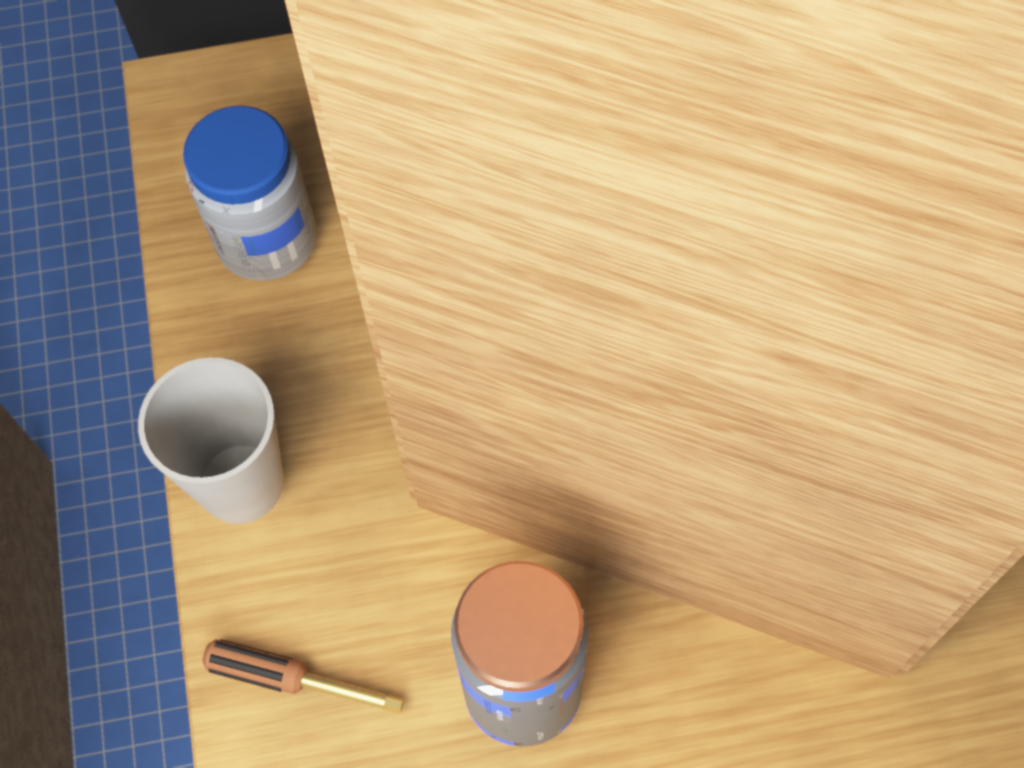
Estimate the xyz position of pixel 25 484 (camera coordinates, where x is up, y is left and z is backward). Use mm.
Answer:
(-102, 494, -1517)

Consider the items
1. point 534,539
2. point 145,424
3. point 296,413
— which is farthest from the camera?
point 296,413

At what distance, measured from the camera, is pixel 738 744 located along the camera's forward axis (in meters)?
0.830

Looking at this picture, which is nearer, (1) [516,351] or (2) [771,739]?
(1) [516,351]

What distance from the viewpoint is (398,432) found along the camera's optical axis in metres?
0.792

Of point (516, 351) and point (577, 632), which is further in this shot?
point (577, 632)

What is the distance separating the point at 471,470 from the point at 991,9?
48.2 cm

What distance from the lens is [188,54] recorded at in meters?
1.023

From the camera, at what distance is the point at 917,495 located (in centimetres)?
60.6

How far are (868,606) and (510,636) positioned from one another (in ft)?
0.604

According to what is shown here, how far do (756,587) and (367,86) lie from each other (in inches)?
15.98

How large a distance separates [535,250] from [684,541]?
0.887 feet

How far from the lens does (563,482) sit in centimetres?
75.3

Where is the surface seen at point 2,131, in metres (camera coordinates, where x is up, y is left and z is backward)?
(0.306, 0.617, -1.810)

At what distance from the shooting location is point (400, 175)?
0.528 metres

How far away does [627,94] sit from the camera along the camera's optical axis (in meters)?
0.432

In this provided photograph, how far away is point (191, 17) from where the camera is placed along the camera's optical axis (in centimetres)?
113.4
